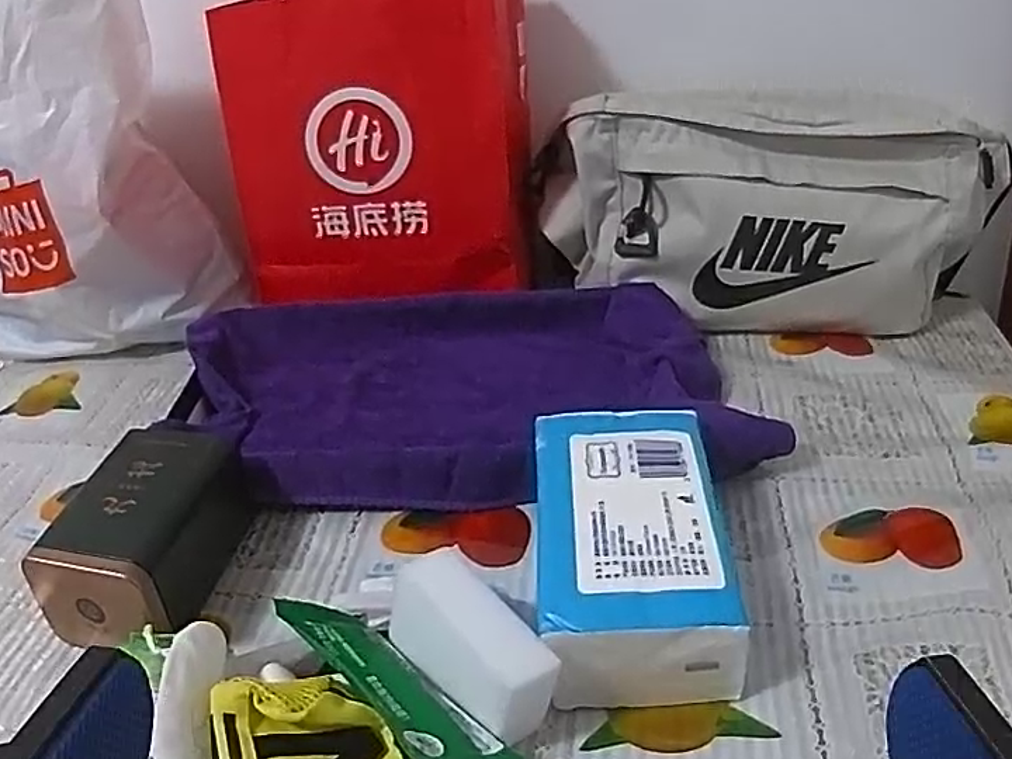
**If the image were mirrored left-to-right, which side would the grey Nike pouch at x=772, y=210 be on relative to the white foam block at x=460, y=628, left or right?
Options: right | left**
left

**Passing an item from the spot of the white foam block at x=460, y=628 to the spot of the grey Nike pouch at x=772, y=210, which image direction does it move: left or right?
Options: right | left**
right

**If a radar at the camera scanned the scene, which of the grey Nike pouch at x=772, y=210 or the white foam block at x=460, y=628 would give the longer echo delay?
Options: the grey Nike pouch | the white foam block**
the grey Nike pouch

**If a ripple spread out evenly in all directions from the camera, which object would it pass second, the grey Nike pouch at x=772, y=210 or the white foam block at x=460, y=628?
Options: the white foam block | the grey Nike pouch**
the grey Nike pouch

